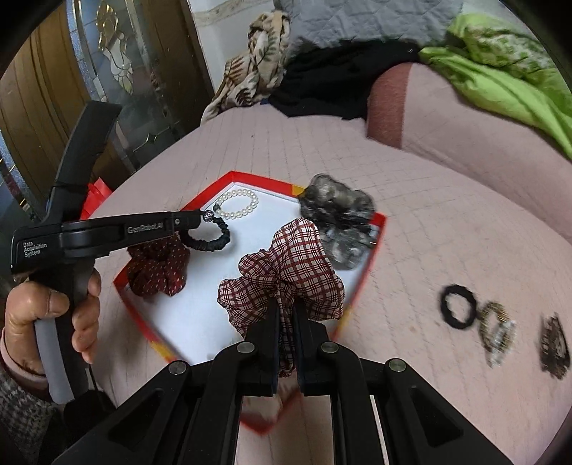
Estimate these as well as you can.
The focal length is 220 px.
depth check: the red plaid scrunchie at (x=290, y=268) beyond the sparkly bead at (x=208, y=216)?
No.
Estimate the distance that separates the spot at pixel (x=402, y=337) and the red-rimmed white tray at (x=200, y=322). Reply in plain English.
About 21.0 cm, straight-line.
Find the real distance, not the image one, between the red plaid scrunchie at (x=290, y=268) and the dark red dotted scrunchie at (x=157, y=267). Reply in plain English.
Best guess: 18.8 cm.
